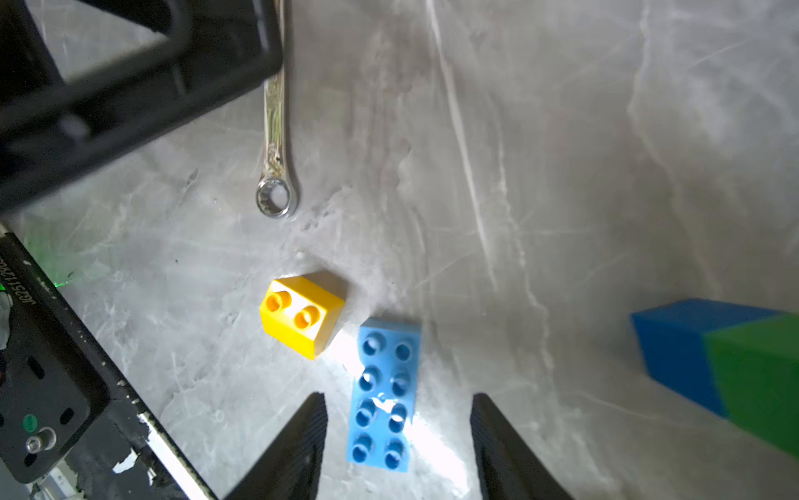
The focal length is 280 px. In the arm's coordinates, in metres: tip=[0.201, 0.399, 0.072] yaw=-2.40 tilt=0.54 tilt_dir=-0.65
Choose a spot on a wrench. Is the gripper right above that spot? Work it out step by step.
Wrench: at (277, 143)
Going straight down, the gripper lands at: (409, 365)
Gap right in the picture ≈ -0.077 m
Gap up in the picture ≈ 0.111 m
Picture right, in the arm's axes = (cos(yaw), sin(yaw)) = (cos(-2.40), sin(-2.40)) = (-0.737, -0.675)
Picture up, in the arm's axes = (-sin(yaw), cos(yaw)) = (0.675, -0.737)
Move = gap right * picture right + gap up * picture up = -0.077 * (-0.737, -0.675) + 0.111 * (0.675, -0.737) = (0.132, -0.030) m
Target = tip + move = (0.201, 0.399) + (0.132, -0.030) = (0.333, 0.369) m
Distance to move = sqrt(0.132^2 + (-0.030)^2) = 0.135 m
Lined up (within 0.02 m)? 0.135 >= 0.02, so no
